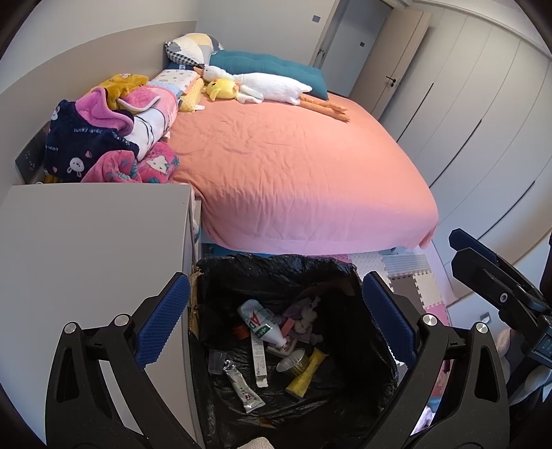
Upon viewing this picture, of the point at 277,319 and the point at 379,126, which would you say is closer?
the point at 277,319

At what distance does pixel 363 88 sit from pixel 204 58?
229.3 cm

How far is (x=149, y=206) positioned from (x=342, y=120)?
1488mm

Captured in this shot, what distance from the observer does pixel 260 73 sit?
3.953 ft

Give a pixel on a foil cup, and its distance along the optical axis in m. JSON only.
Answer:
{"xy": [293, 361], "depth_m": 0.417}

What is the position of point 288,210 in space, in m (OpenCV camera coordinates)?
(0.050, -0.054, 0.842)

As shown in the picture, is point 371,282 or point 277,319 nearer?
point 371,282

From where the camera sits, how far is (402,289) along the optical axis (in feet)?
4.019

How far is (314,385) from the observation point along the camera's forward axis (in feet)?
1.352

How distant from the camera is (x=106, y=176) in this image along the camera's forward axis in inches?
12.67

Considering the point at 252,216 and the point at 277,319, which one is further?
the point at 252,216

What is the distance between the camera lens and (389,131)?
2.166 metres

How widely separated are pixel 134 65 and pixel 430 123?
2.486 meters

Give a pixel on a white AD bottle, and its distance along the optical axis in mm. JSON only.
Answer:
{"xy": [259, 320], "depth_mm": 453}

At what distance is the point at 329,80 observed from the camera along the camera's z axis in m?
3.280

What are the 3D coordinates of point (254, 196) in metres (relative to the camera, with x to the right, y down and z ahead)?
(-0.079, -0.103, 0.774)

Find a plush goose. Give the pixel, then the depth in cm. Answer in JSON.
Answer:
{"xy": [266, 86], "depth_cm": 119.5}

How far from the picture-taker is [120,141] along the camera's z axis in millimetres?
364

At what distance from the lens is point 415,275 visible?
1.332 meters

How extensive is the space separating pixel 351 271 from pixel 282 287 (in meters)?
0.146

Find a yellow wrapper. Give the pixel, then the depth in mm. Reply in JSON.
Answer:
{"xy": [306, 375], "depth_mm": 415}

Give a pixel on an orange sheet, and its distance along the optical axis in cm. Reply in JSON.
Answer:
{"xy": [293, 166], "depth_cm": 90.1}

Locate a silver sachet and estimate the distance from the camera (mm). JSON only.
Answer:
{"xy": [243, 387], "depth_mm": 381}
